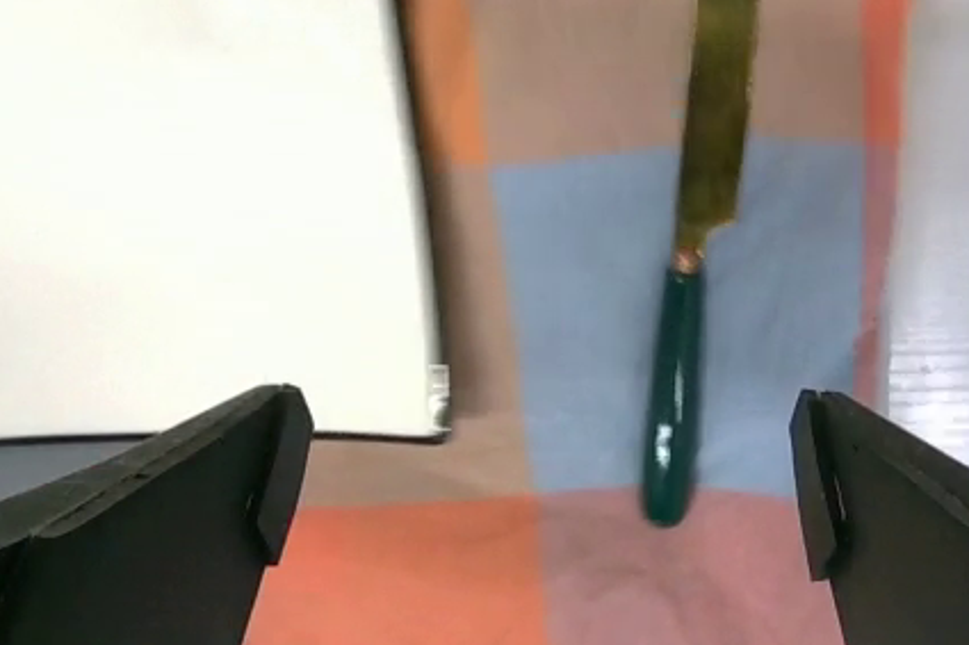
**Distance the end effector must still advance to come level with the knife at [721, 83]? No need to be exact.**
10cm

**Quick one: lateral offset from the jaws to the knife? No need to be exact.**
4cm right

